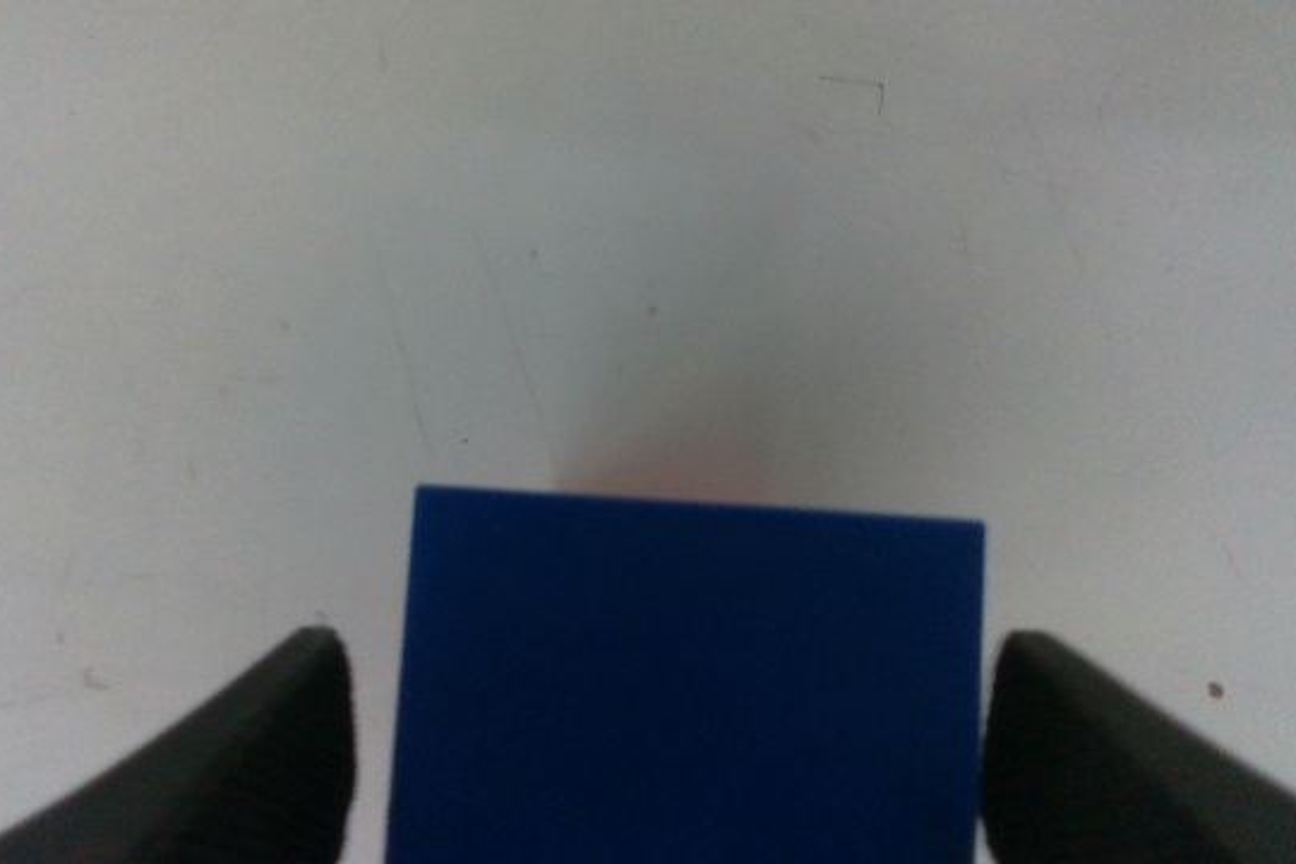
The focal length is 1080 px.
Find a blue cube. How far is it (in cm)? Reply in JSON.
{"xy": [687, 685], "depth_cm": 11.0}
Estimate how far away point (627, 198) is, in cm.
24.7
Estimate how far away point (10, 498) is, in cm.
23.3
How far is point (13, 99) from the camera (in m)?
0.243
